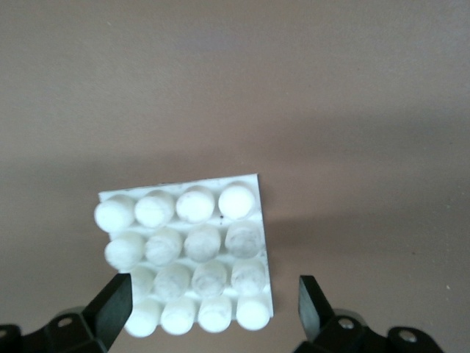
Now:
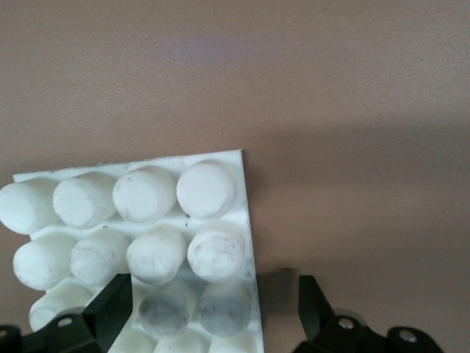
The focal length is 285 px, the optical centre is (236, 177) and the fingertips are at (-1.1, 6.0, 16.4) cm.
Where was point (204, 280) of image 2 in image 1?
[236, 259]
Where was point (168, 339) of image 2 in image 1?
[212, 298]
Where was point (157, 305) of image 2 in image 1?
[205, 276]
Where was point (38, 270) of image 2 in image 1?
[124, 256]
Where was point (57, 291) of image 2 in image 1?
[134, 271]
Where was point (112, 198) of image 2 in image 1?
[176, 209]
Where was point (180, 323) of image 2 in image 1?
[220, 288]
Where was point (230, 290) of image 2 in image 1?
[253, 264]
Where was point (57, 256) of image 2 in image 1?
[136, 247]
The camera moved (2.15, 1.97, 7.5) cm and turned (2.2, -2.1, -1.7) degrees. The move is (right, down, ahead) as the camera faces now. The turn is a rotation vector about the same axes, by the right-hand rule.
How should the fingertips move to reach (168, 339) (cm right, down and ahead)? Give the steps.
Match in image 1: (212, 298)
Lens distortion: small
Corrected for the turn = (212, 298) rotated by (-2.2, 2.1, 1.7) degrees = (218, 310)
Disparity in x = 218 - 168 = 50 px
Pixels from centre = 218 - 236 = -18 px
Depth = (focal length * move right - pixels from centre * move ahead) / disparity = (285 * 2.15 - (-18) * 7.5) / 50 = (612.75 - (-135)) / 50 = 747.75 / 50 = 15.0 cm
Right of the camera = (x - centre x) * depth / focal length = (168 - 236) * 15.0 / 285 = -3.6 cm
Down from the camera = (y - centre y) * depth / focal length = (339 - 177) * 15.0 / 285 = 8.5 cm
Offset = (right, down, depth) - fingertips = (-3.6, 8.5, 15.0) - (-1.1, 6.0, 16.4) = (-2.5, 2.5, -1.4) cm
Is that point where the fingertips would close? no
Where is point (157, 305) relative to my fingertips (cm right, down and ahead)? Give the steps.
Match in image 1: (205, 276)
Lens distortion: small
Corrected for the turn = (205, 276) rotated by (-2.2, 2.1, 1.7) degrees = (212, 287)
Disparity in x = 212 - 157 = 55 px
Pixels from centre = 212 - 236 = -24 px
Depth = (focal length * move right - pixels from centre * move ahead) / disparity = (285 * 2.15 - (-24) * 7.5) / 55 = (612.75 - (-180)) / 55 = 792.75 / 55 = 14.4 cm
Right of the camera = (x - centre x) * depth / focal length = (157 - 236) * 14.4 / 285 = -4.0 cm
Down from the camera = (y - centre y) * depth / focal length = (305 - 177) * 14.4 / 285 = 6.5 cm
Offset = (right, down, depth) - fingertips = (-4.0, 6.5, 14.4) - (-1.1, 6.0, 16.4) = (-2.9, 0.5, -2.0) cm
Is that point where the fingertips would close? maybe
